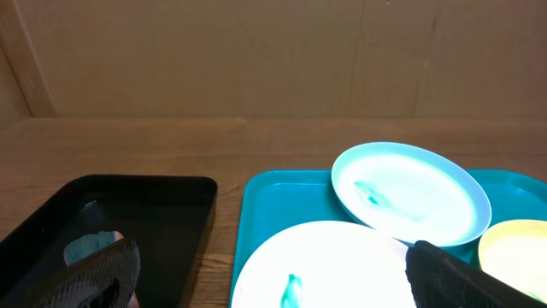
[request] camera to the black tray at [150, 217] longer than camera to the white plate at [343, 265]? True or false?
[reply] True.
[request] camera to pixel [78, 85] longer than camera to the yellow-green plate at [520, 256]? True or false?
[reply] True.
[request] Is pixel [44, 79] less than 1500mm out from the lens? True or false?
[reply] True.
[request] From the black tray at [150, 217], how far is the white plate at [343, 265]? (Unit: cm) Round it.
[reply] Around 23cm.
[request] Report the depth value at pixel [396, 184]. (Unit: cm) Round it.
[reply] Around 38cm.
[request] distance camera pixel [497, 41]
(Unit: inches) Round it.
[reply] Around 21in.
